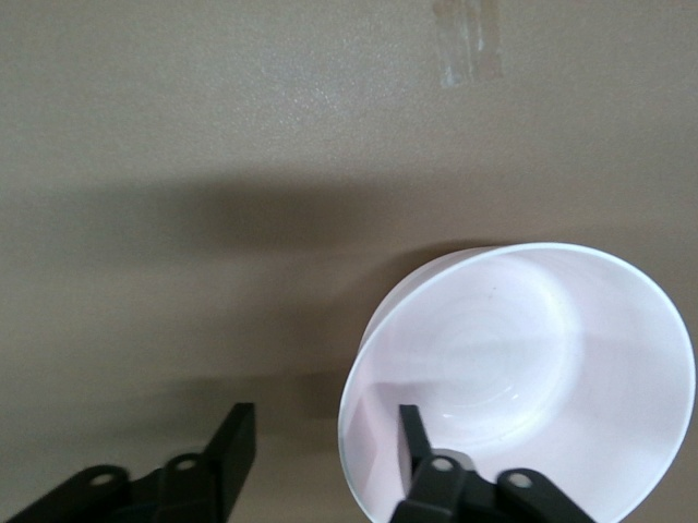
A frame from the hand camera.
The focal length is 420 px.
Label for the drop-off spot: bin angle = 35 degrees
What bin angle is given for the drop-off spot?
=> The bin angle for the drop-off spot is 35 degrees.
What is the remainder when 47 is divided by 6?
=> The remainder is 5
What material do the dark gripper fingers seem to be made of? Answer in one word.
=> Plastic
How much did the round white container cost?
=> The photo can't show what the container cost, so I can't tell.
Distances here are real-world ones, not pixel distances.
Kindly provide the distance between pixel (219, 459) and pixel (251, 290).
=> 6.0 centimetres
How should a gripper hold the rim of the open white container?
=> Grip the rim gently with one finger inside and one outside, so the wall doesn't bend or slip.
For the log: distance between the spot at (536, 361) and pixel (180, 373)?
=> 14.3 centimetres
Which sits closer to the camera, pixel (465, 37) or pixel (429, 361), in this frame?
=> pixel (465, 37)
what is distance of the spot at (536, 361) to the camera
=> 17.3 centimetres
